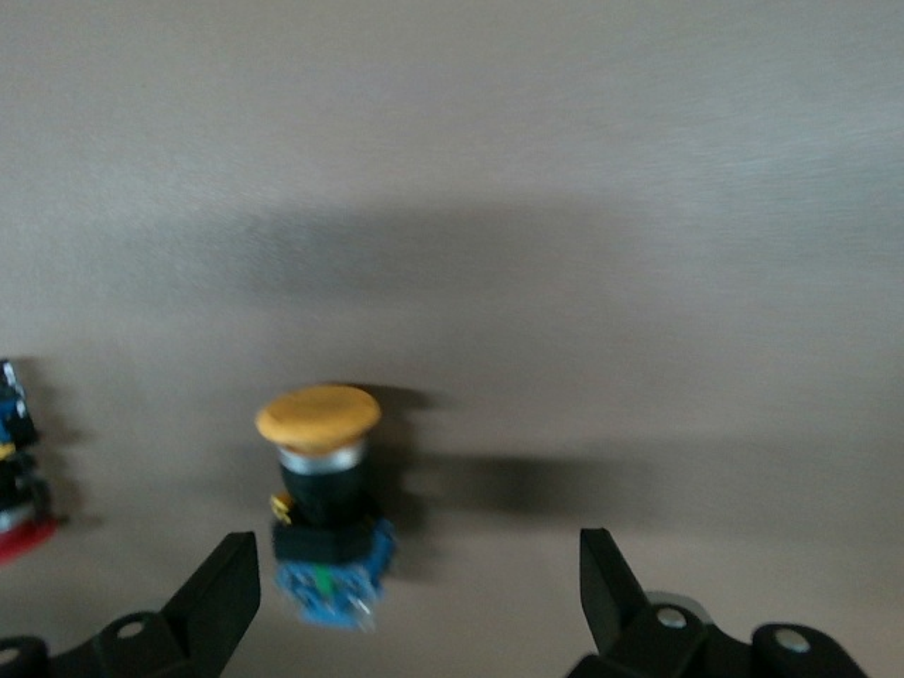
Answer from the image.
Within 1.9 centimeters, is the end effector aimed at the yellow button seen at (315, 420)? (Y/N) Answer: N
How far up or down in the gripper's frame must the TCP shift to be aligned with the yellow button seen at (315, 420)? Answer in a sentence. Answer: For the arm to point straight at the yellow button seen at (315, 420), its up/down shift in the end effector's frame is 3.4 centimeters up.
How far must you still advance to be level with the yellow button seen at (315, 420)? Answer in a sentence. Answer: Counting only the direction the gripper points, the yellow button seen at (315, 420) is ahead of the jaw tips by 1.0 centimeters.
